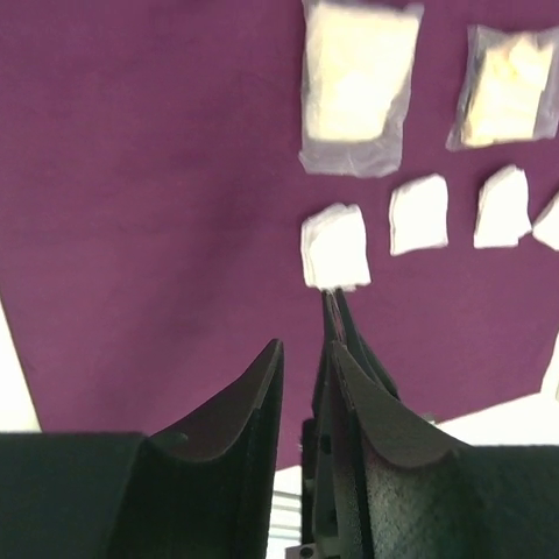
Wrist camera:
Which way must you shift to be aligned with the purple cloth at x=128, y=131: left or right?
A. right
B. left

B

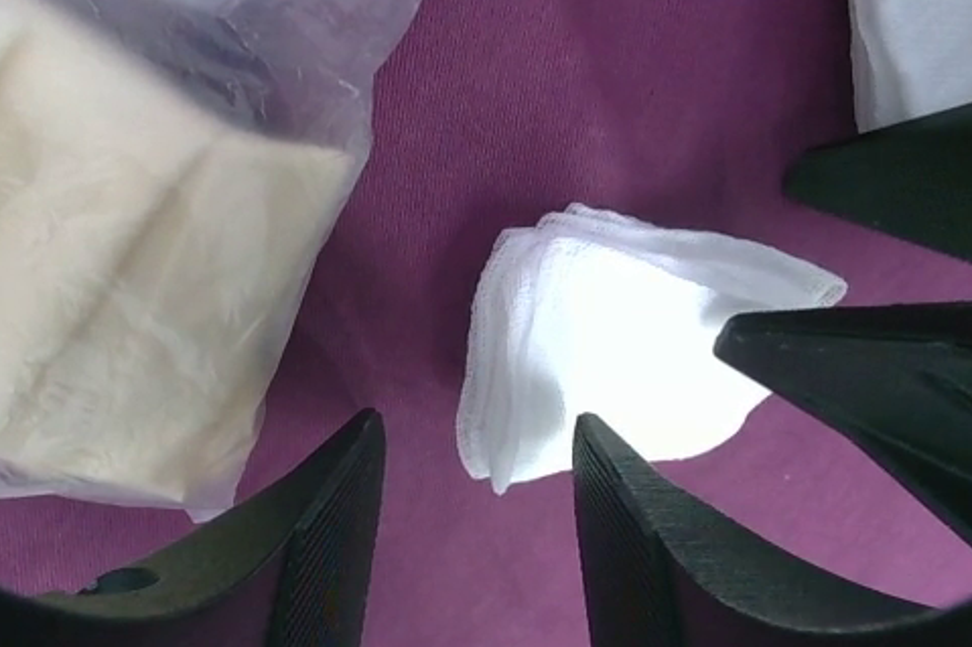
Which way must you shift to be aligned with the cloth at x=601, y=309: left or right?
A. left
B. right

B

